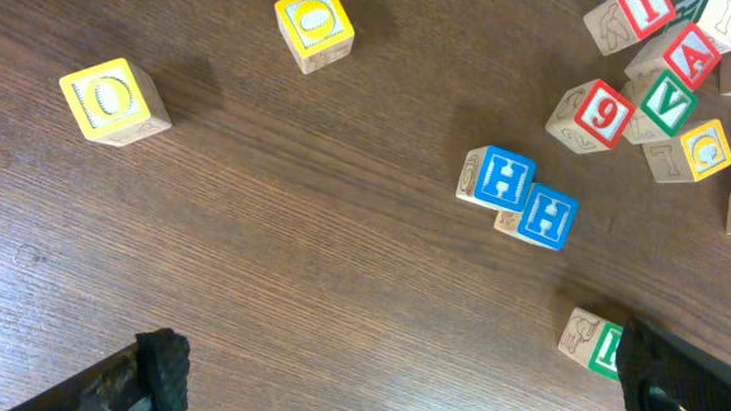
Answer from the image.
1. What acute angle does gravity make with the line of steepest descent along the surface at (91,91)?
87°
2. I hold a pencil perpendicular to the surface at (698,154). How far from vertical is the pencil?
2°
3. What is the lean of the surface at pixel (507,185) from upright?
89°
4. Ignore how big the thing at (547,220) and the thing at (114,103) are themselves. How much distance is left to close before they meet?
190 mm
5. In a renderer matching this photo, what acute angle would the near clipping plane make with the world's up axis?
83°
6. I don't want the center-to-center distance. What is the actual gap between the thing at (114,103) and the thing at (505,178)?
161 mm
